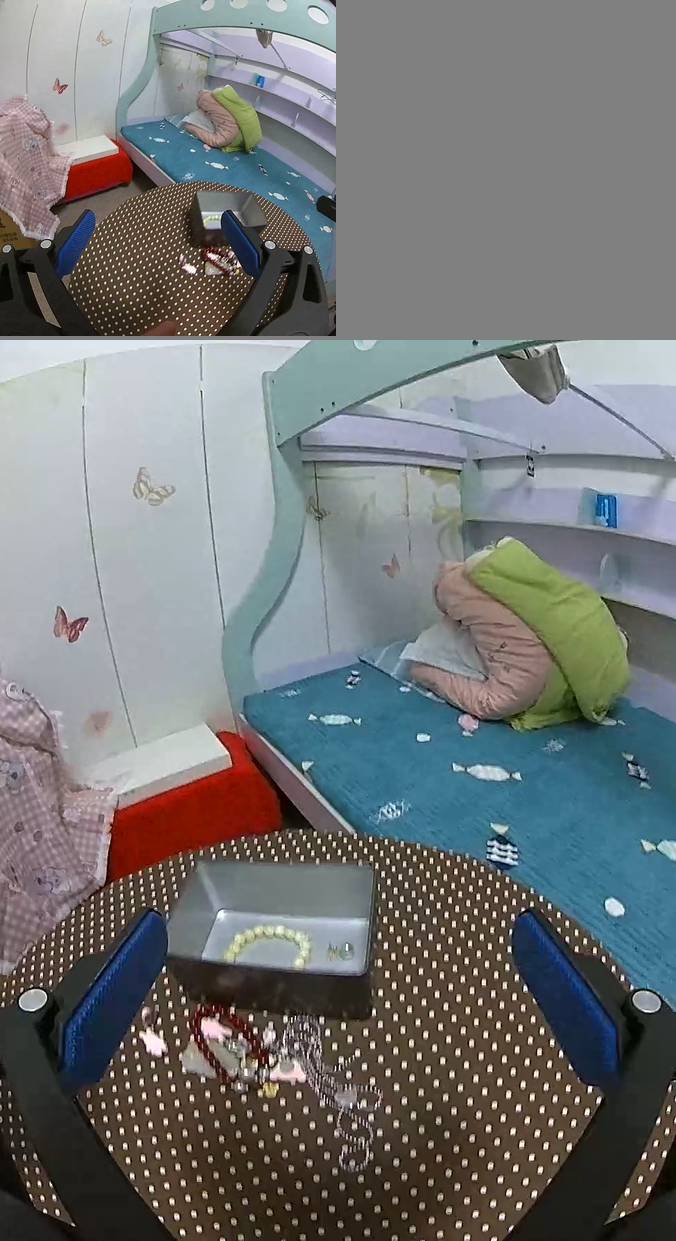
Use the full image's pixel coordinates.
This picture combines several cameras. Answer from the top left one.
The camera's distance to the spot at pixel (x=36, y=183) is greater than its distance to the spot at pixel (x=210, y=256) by 0.419 m.
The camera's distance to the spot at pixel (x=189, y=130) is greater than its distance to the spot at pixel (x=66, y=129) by 0.380 m.
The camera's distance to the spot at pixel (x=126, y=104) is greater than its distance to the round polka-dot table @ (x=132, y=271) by 1.094 m.
